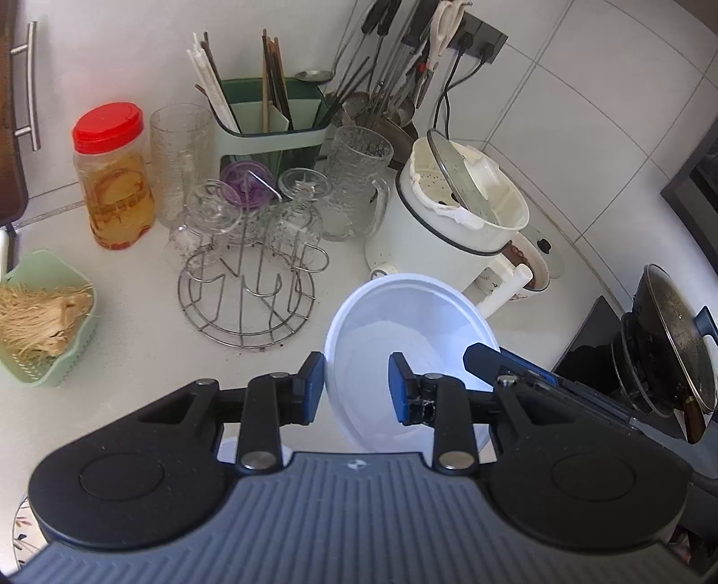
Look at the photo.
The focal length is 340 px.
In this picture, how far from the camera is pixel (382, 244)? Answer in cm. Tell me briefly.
Close to 43.7 cm.
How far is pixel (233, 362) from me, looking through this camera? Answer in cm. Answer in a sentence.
It's 33.5 cm away.
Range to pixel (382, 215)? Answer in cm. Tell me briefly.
Somewhere near 42.1 cm.
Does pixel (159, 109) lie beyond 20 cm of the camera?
yes
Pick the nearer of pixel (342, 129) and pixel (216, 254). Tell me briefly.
Pixel (216, 254).
